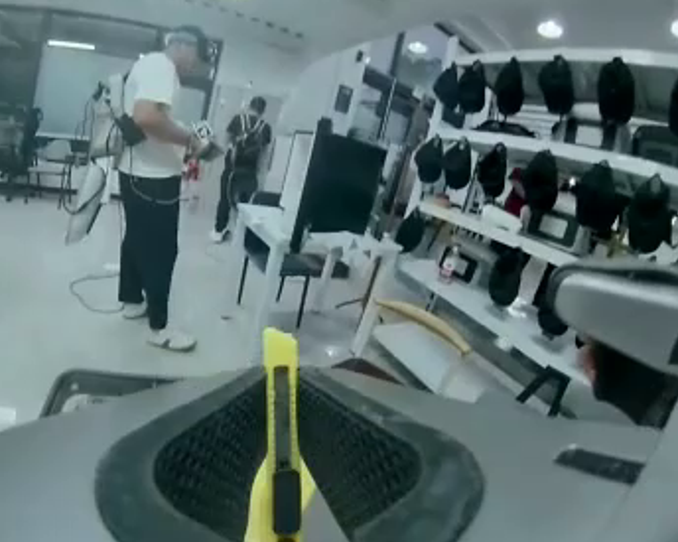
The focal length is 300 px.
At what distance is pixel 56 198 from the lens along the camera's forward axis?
2.64 m

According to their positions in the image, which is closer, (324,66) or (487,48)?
(324,66)

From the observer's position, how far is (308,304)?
2.44 metres

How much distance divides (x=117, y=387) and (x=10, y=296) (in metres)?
1.69

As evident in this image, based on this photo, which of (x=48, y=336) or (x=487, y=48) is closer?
(x=48, y=336)

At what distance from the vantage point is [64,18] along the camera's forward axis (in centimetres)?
199.2

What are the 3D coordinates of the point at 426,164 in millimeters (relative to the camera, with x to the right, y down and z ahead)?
(496, -569, 1579)

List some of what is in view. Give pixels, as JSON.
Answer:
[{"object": "yellow utility knife", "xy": [274, 405]}]

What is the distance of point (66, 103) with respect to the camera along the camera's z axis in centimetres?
253.7

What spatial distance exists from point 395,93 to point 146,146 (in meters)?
5.56

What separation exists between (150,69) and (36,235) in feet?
7.22

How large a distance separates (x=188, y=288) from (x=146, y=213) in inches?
36.79

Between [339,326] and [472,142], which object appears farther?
[339,326]

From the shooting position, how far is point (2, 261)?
1.33m

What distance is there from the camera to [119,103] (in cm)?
94.4

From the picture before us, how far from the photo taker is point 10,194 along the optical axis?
2.20 metres

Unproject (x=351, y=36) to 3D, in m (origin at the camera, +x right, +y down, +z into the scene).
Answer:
(0.308, -3.103, 3.299)

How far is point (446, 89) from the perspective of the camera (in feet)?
4.69
